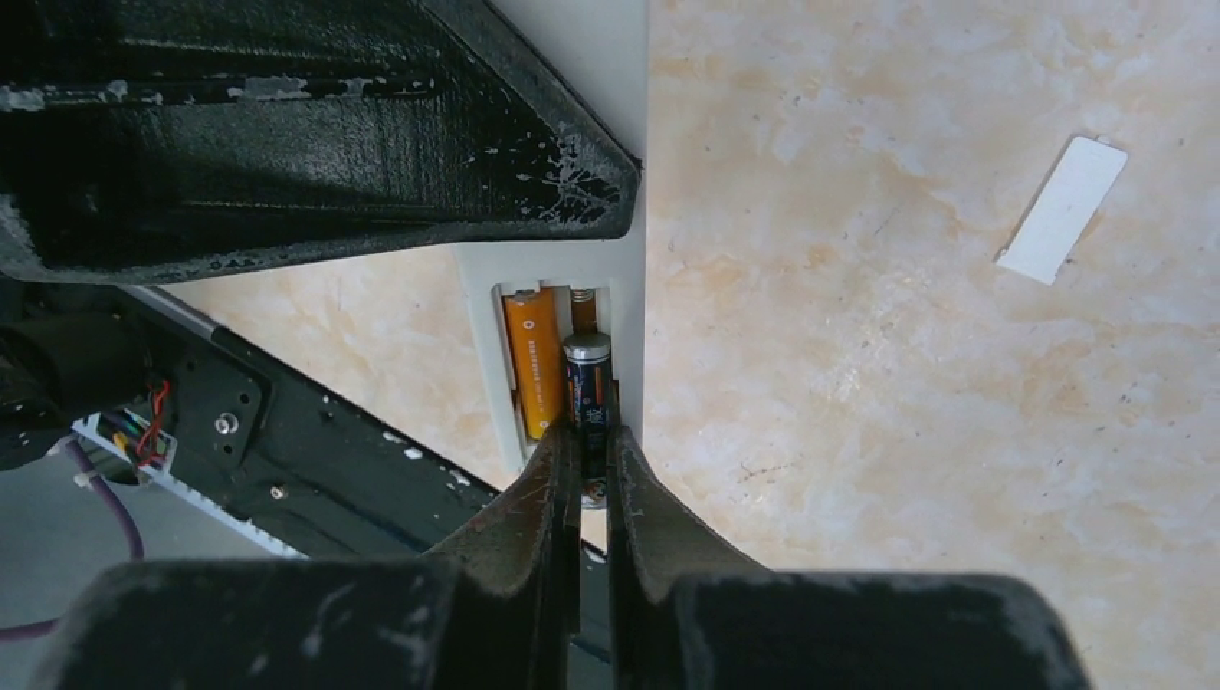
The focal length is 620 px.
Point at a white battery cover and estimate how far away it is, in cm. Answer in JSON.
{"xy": [1062, 210], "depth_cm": 27.5}
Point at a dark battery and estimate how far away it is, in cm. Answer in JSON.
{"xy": [587, 381], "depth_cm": 12.8}
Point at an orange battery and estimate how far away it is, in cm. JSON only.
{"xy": [533, 360], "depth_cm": 12.7}
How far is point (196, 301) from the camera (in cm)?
38.0
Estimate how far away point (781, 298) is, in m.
0.31
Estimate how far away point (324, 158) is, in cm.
8.5
